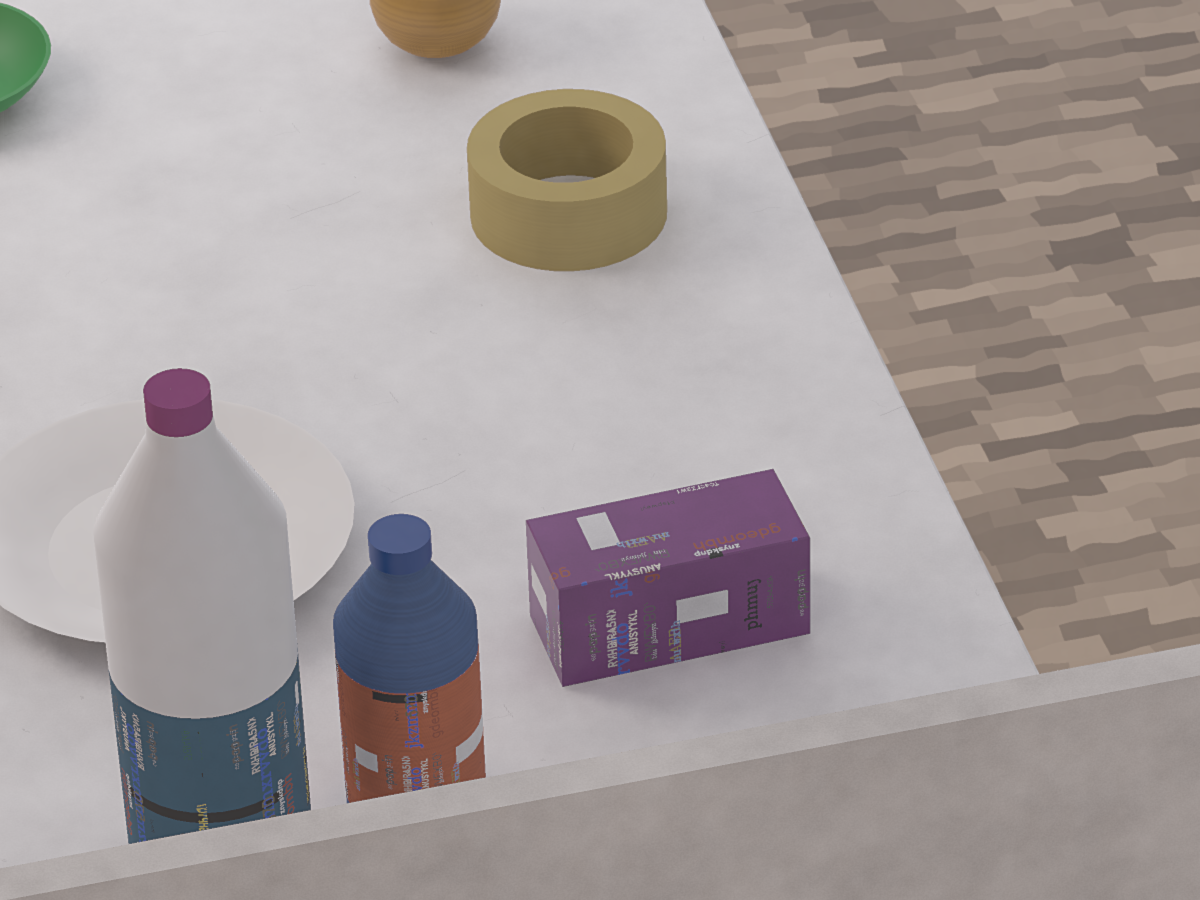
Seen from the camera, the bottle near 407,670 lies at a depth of 238 cm.
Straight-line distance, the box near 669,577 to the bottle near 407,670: 20 cm.
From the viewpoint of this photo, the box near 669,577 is 252 cm away.
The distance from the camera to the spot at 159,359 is 277 cm.
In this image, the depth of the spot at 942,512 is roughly 265 cm.
